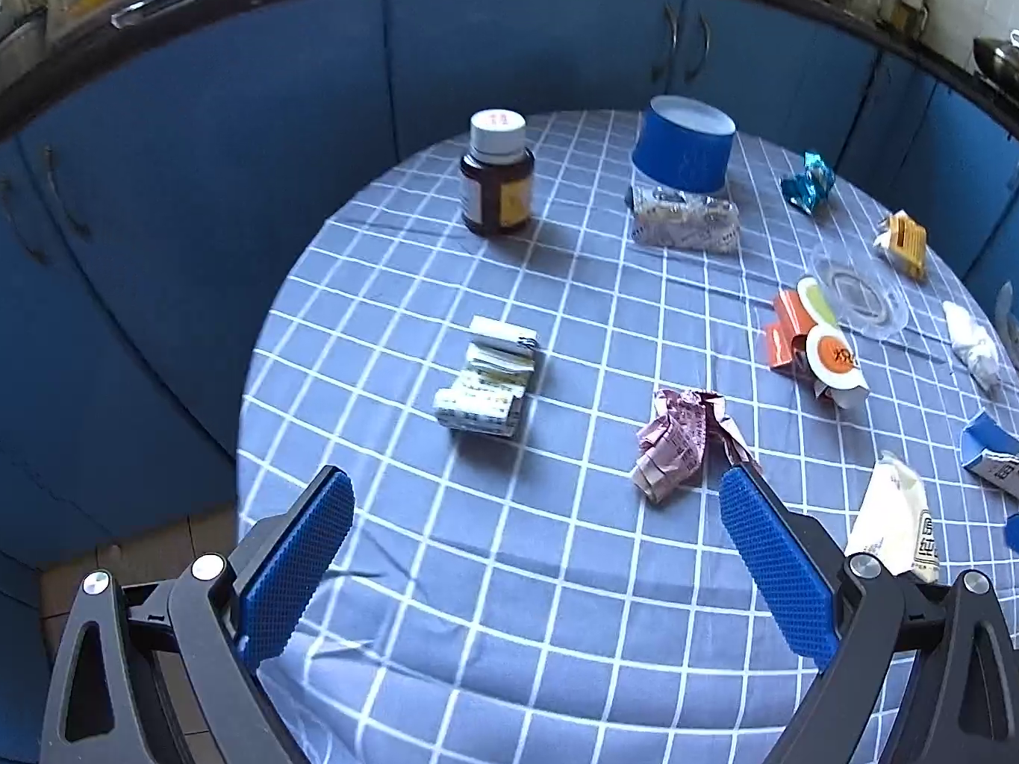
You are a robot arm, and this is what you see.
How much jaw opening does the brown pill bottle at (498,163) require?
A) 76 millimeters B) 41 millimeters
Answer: B)
